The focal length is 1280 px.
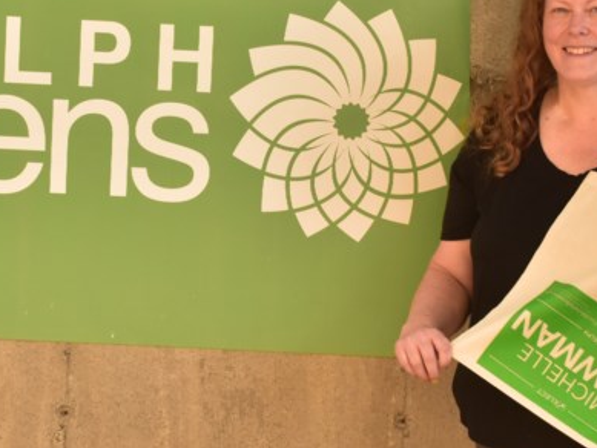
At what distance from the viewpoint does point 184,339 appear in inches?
121

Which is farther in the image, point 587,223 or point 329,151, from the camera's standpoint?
point 329,151

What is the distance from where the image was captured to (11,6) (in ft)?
9.79

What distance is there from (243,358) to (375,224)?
1.48ft

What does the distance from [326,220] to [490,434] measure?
2.39ft

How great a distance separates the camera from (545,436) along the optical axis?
246cm

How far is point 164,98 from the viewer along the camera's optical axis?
9.87ft

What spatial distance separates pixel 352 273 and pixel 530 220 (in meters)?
0.67

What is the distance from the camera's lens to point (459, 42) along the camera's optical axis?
3011mm

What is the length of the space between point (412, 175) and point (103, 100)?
0.75 meters

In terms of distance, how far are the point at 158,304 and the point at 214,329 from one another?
0.14 meters

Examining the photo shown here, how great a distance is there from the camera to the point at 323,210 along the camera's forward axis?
3036mm

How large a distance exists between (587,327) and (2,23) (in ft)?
4.96

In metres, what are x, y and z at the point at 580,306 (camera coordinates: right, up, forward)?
(0.53, -0.15, 2.43)

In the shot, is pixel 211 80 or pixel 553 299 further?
pixel 211 80

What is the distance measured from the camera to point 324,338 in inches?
121

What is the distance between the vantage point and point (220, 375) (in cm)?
309

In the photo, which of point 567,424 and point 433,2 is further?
point 433,2

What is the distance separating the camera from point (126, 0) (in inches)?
118

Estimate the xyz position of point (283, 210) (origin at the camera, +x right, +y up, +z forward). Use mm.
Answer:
(-37, 31, 3030)

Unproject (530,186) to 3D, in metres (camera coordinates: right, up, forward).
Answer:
(0.45, 0.07, 2.49)
